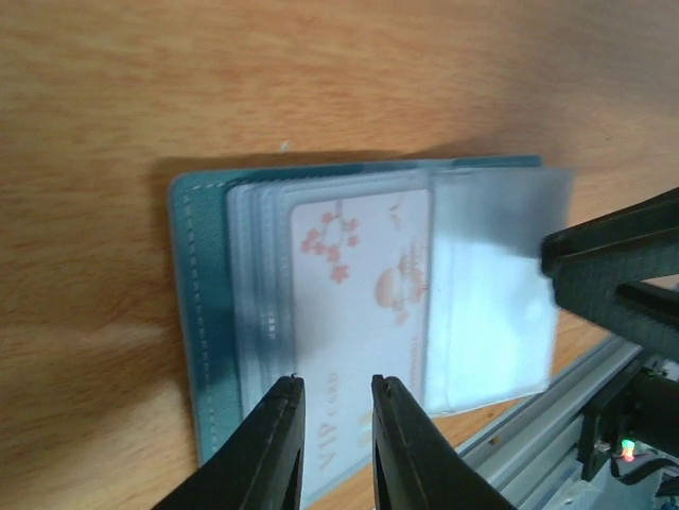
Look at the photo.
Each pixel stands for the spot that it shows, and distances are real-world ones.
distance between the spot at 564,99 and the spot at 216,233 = 19.7 cm.
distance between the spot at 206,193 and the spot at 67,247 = 3.0 cm.
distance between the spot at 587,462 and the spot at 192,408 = 35.5 cm.
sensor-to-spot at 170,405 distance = 10.3 cm.
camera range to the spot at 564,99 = 20.9 cm.
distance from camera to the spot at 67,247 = 8.3 cm.
